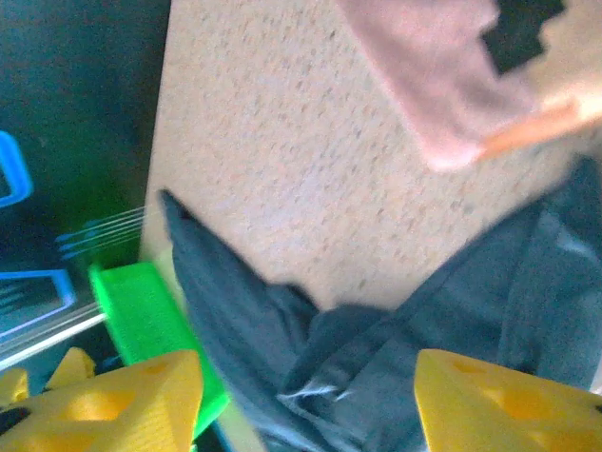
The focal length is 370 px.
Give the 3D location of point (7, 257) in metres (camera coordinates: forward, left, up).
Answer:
(0.516, 0.411, -0.044)

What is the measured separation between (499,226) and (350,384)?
0.137m

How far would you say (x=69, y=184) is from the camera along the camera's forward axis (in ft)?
1.485

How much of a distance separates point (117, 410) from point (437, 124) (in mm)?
122

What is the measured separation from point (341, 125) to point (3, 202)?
41.3 cm

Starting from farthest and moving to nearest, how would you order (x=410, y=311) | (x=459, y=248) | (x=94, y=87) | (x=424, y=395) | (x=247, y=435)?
(x=247, y=435)
(x=94, y=87)
(x=410, y=311)
(x=459, y=248)
(x=424, y=395)

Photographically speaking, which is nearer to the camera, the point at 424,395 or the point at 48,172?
the point at 424,395

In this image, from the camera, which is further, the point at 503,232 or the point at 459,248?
the point at 459,248

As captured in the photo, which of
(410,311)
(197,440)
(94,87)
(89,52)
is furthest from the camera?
(197,440)

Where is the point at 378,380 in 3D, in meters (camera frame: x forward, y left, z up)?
(0.229, -0.048, -0.096)

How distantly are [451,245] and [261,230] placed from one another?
7.38 inches

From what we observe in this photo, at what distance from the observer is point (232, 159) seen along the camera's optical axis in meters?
0.334

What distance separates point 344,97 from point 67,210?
447mm

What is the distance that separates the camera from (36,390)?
0.797 meters

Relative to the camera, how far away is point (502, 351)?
17.1 centimetres

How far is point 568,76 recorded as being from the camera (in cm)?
9.6

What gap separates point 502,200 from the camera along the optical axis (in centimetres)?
16.5

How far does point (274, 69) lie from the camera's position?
9.84 inches

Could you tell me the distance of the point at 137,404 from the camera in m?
0.065

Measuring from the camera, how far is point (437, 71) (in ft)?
0.380

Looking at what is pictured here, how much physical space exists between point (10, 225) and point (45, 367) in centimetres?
52.5

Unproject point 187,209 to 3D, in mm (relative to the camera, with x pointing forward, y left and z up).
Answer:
(465, 141, 20)

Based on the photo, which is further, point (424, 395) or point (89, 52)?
point (89, 52)
